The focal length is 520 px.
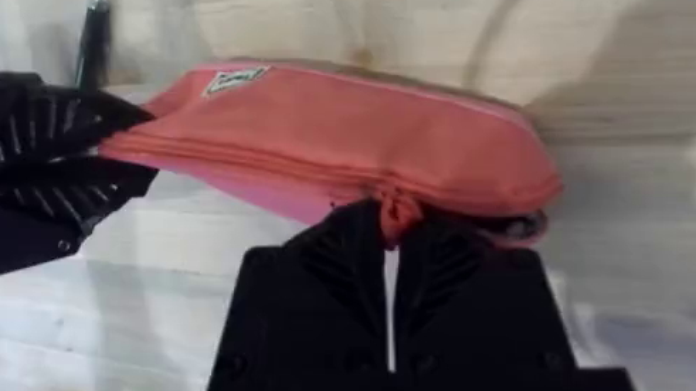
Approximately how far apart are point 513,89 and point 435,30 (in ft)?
0.17

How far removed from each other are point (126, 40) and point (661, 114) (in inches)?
12.94

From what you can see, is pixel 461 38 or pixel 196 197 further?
pixel 196 197

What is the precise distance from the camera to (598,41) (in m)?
0.24

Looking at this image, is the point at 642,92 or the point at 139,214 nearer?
the point at 642,92

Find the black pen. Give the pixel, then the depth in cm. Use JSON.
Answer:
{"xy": [90, 37], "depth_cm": 35.8}

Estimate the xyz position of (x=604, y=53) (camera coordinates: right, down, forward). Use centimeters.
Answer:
(12.3, -6.8, 23.9)

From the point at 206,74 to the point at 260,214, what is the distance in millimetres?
100

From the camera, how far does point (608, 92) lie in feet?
0.80

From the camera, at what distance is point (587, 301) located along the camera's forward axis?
0.904 ft

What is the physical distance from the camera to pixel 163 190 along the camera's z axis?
1.255ft

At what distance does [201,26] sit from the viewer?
33.1 cm

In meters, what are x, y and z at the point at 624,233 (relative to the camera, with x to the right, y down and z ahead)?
(0.142, 0.019, 0.258)

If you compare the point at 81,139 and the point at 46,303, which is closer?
the point at 81,139

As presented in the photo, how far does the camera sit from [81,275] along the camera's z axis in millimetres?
446

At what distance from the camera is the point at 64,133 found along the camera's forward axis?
0.25 meters

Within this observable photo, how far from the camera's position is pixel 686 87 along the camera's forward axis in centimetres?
22.8

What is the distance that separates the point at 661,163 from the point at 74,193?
28.2 centimetres
